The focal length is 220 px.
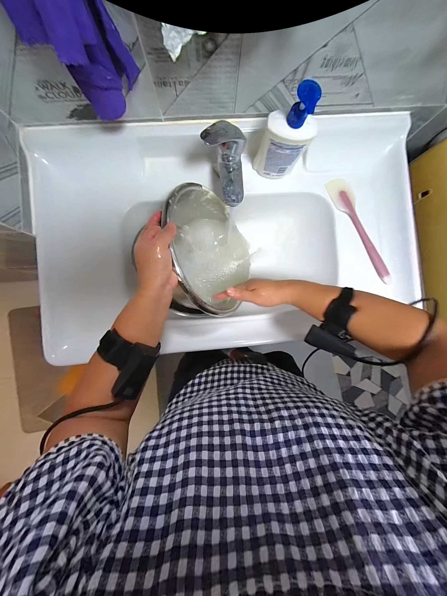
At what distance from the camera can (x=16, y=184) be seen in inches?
16.25

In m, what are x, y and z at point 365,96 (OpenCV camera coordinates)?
(0.278, -0.395, 0.422)

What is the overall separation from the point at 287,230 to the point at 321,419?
48.8 cm

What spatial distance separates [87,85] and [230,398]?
1.540 feet

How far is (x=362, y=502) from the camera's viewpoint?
5.86 inches

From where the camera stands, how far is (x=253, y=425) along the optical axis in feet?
0.706

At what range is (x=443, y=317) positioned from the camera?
1.627 ft

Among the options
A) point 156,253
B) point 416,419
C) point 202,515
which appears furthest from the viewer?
point 156,253

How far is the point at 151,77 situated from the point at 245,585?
23.31 inches

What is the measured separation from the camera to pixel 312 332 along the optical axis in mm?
353

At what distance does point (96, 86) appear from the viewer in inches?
12.17

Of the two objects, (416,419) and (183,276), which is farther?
(183,276)

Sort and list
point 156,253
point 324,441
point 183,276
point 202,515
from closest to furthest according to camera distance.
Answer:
point 202,515 → point 324,441 → point 156,253 → point 183,276

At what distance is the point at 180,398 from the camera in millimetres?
322

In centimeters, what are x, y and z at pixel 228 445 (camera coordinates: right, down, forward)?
(0.5, 13.5, 19.7)

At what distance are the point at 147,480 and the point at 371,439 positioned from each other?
19.6 centimetres

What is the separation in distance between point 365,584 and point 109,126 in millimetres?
677

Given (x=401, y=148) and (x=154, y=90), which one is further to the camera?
(x=401, y=148)

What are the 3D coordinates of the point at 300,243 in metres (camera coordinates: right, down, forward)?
(0.208, -0.147, 0.580)

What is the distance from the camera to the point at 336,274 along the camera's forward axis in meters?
0.525

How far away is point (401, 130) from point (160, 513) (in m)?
0.751

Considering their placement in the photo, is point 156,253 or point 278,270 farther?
point 278,270

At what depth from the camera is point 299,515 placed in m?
0.157
